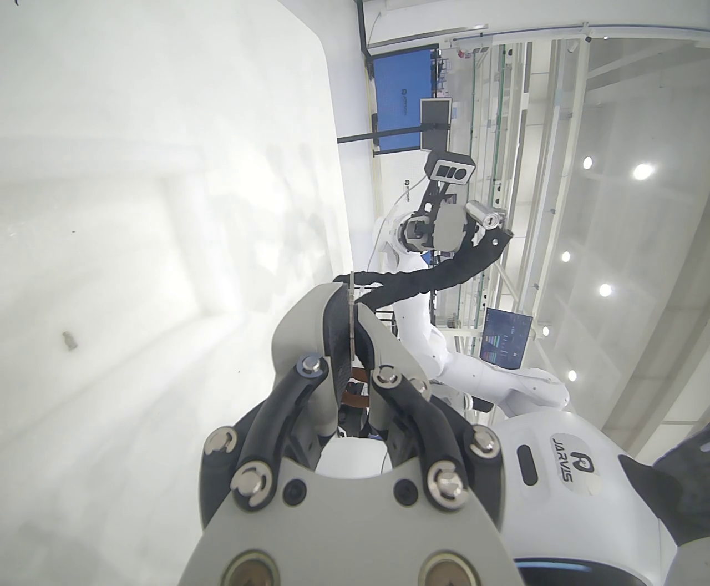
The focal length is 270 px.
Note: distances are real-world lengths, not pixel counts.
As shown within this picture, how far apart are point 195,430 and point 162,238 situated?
0.188 meters

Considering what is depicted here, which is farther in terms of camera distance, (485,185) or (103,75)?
(485,185)

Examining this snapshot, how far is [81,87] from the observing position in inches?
6.20

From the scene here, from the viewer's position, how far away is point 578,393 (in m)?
3.970

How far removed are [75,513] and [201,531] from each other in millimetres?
150

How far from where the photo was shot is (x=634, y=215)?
3.002 metres

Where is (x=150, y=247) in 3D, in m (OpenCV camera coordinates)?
(-0.159, -0.045, 0.206)

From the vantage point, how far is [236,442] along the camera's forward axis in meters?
0.074

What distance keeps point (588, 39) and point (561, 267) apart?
9.973 ft

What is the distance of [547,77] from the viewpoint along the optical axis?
12.085 ft

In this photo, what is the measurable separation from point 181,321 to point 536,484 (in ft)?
1.709

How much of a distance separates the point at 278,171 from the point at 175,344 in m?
0.308

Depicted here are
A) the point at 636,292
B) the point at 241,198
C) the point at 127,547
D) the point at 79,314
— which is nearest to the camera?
the point at 79,314

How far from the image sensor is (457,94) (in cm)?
414.9

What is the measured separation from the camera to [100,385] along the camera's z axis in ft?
0.551

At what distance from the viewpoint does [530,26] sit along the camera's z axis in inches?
111.61

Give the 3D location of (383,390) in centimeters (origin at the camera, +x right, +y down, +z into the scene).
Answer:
(1.1, 2.7, 8.4)

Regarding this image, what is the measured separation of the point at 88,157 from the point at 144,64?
0.106 meters

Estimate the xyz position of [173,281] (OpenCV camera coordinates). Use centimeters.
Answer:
(-15.4, -1.9, 22.8)

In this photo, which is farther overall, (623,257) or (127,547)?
(623,257)

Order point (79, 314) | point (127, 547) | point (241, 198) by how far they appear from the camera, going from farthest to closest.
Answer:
point (241, 198)
point (127, 547)
point (79, 314)

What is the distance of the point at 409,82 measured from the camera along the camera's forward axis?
12.046 ft

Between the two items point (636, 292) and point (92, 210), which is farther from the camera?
point (636, 292)
